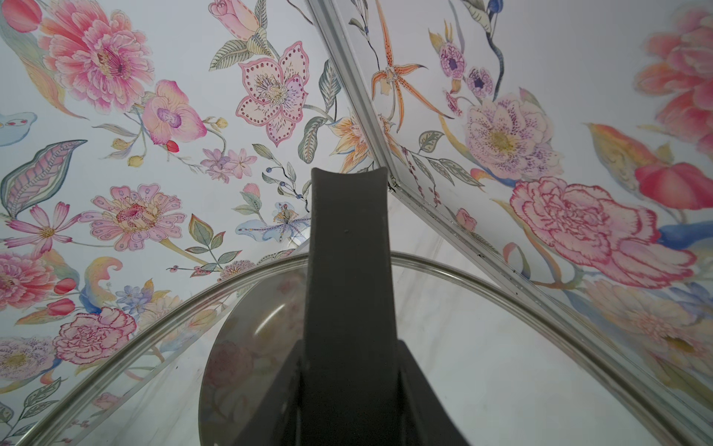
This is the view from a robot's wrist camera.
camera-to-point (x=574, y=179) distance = 24.5 centimetres
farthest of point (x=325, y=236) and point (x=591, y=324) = point (x=591, y=324)
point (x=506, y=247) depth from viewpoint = 43.4 centimetres
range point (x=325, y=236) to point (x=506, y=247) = 44.5 centimetres
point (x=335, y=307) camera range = 8.2 centimetres
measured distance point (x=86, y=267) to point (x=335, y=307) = 64.5 centimetres
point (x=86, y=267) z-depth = 48.0 centimetres
